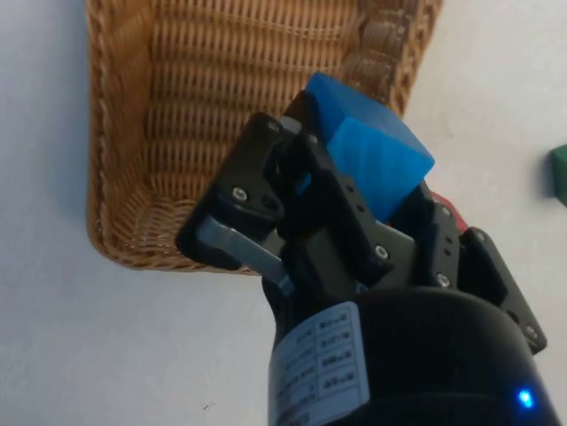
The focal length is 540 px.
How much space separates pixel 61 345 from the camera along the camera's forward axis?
0.497m

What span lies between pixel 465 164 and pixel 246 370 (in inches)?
11.37

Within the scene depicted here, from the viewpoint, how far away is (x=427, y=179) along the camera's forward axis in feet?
1.443

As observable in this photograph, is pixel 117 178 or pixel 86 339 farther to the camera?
pixel 86 339

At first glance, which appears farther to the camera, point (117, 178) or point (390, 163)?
point (117, 178)

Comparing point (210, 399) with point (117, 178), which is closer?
point (117, 178)

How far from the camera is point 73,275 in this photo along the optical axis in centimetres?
45.4

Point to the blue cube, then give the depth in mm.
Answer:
(376, 151), 208 mm

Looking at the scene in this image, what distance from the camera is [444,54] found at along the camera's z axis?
0.384 meters

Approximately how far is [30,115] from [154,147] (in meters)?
0.086

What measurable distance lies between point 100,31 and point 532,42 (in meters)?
0.292

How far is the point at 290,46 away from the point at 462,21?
0.399 feet

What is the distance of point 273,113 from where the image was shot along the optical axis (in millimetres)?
375

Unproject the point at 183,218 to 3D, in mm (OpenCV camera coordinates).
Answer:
(-75, -3, 400)

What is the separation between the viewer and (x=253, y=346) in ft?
1.721

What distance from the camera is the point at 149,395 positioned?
0.547 meters

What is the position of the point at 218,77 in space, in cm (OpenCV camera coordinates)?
(-4.4, -9.6, 35.9)

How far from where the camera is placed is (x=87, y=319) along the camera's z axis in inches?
18.99
